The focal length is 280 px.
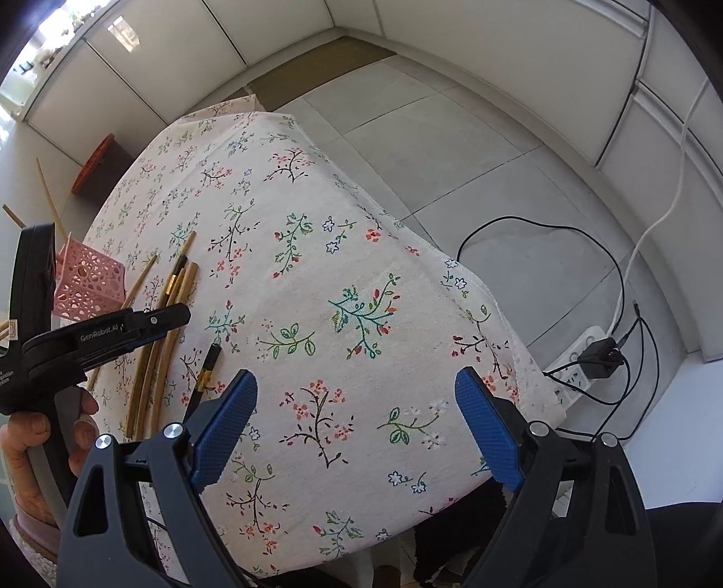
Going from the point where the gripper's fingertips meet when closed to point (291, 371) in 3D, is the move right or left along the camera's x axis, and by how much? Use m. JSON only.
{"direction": "left", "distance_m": 0.044}

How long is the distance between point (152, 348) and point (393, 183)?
48.6 cm

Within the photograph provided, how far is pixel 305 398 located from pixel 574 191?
1.967 feet

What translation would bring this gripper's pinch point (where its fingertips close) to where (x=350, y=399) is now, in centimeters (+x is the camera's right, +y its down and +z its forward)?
(-0.5, 2.4, 3.1)

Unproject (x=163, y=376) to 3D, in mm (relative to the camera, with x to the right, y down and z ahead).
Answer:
(-178, 72, 205)

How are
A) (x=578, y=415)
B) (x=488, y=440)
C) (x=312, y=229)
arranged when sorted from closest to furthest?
(x=488, y=440) → (x=312, y=229) → (x=578, y=415)

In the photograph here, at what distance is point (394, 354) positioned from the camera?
161 mm

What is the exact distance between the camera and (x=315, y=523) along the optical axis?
141 millimetres

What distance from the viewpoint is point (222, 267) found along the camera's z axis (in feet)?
0.718

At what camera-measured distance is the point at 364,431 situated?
0.500ft

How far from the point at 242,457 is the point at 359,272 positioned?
0.157 m

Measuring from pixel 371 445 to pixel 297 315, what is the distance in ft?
0.318

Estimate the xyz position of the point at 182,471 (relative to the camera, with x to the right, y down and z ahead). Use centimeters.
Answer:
(-4.5, 4.5, 5.2)

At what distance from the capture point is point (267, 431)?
168mm

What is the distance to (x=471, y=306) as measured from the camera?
18.8 centimetres

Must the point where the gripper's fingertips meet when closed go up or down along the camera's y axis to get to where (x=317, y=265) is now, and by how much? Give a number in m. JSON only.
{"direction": "up", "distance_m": 0.060}

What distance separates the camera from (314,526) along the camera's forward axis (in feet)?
0.459

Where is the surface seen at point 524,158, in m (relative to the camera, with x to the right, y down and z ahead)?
(0.353, -0.295, 0.453)

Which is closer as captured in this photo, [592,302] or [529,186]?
[592,302]

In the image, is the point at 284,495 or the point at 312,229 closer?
the point at 284,495

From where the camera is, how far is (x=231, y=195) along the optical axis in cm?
24.3

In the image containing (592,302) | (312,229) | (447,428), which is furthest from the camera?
(592,302)

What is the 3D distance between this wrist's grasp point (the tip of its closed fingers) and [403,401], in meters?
0.041

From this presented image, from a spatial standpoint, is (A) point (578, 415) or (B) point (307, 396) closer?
(B) point (307, 396)

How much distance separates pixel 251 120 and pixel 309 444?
1.169ft

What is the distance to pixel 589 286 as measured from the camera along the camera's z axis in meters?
0.356

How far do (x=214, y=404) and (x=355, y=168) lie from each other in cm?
56.1
